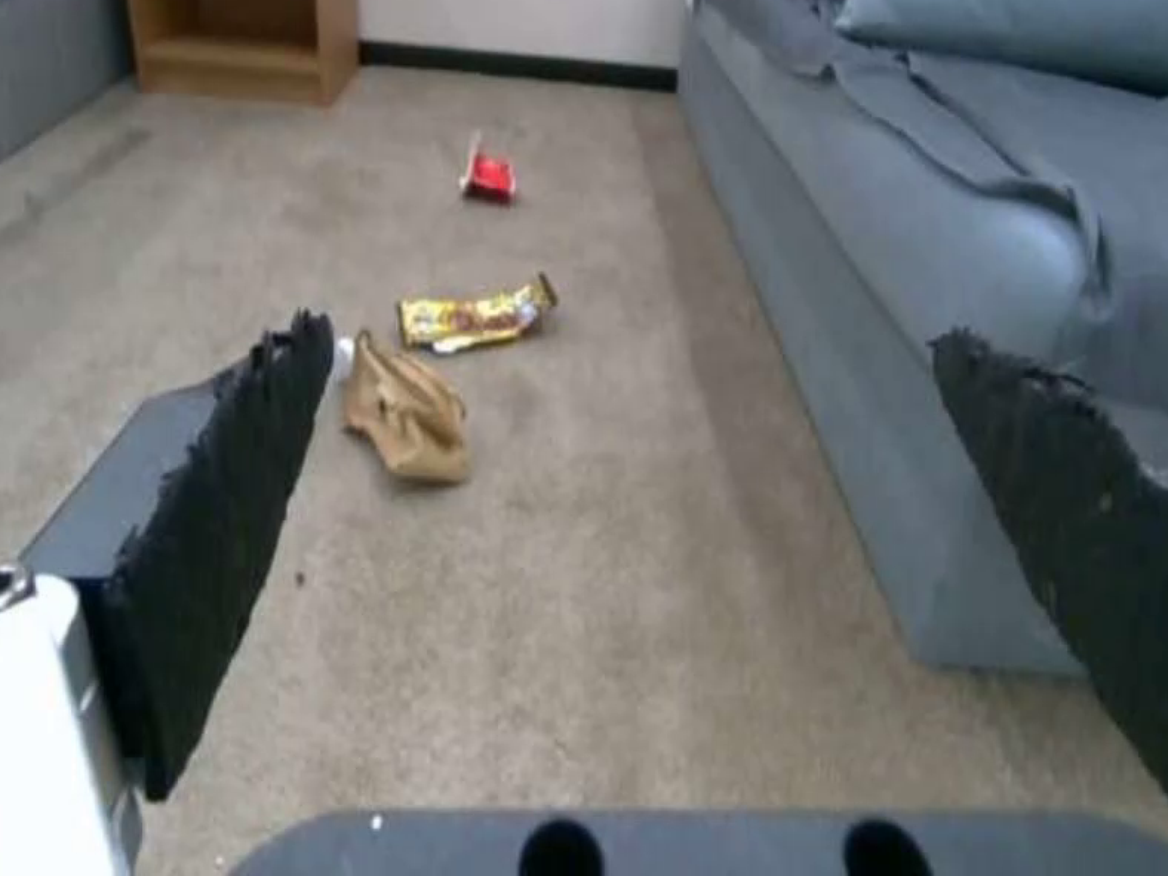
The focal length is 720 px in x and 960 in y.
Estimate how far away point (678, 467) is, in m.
0.77
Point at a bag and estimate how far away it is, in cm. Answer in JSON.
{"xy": [399, 403], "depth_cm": 71.6}
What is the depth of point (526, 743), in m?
0.52
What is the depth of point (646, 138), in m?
1.59
